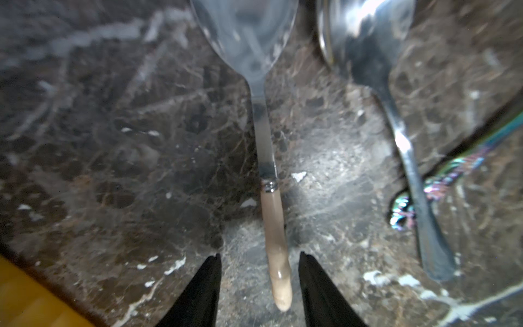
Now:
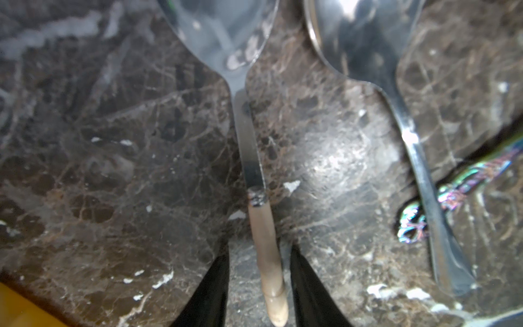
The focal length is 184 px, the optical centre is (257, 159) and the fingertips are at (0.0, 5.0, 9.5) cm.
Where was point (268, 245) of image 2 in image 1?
[277, 230]
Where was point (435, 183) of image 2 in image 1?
[422, 176]
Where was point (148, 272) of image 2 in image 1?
[161, 258]
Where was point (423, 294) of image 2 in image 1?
[413, 280]
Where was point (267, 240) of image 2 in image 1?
[275, 224]
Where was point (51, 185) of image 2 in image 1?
[79, 171]
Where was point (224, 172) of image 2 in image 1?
[239, 162]
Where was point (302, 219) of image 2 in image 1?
[307, 207]
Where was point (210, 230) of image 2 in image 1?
[223, 217]
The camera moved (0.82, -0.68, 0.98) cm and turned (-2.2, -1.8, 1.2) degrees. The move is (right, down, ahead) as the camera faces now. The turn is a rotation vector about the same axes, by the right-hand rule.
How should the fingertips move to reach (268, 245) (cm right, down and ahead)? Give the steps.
In image 1: (277, 230)
Lens distortion: small
With the camera's turn undone = (277, 230) rotated by (2.2, 1.8, -1.2) degrees = (284, 222)
Disparity in y = 222 - 245 = -23 px
Pixels from centre = 222 - 159 = 63 px
Depth = (focal length * move down - pixels from centre * move ahead) / disparity = (184 * (-0.68) - 63 * 0.98) / (-23) = (-125.12 - 61.74) / (-23) = -186.86 / (-23) = 8.1 cm
Right of the camera ~ 0.5 cm
Down from the camera ~ 3.6 cm
Offset = (right, down, depth) - fingertips = (0.5, 3.6, 8.1) - (0.0, 5.0, 9.5) = (0.5, -1.4, -1.4) cm
Between the fingers? no
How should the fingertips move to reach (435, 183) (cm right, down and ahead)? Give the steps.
In image 1: (422, 176)
Lens distortion: small
With the camera's turn undone = (422, 176) rotated by (2.2, 1.8, -1.2) degrees = (433, 166)
Disparity in y = 166 - 183 = -17 px
Pixels from centre = 166 - 159 = 7 px
Depth = (focal length * move down - pixels from centre * move ahead) / disparity = (184 * (-0.68) - 7 * 0.98) / (-17) = (-125.12 - 6.86) / (-17) = -131.98 / (-17) = 7.8 cm
Right of the camera = (x - centre x) * depth / focal length = (435 - 257) * 7.8 / 184 = 7.5 cm
Down from the camera = (y - centre y) * depth / focal length = (183 - 159) * 7.8 / 184 = 1.0 cm
Offset = (right, down, depth) - fingertips = (7.5, 1.0, 7.8) - (0.0, 5.0, 9.5) = (7.5, -4.0, -1.7) cm
Between the fingers? no
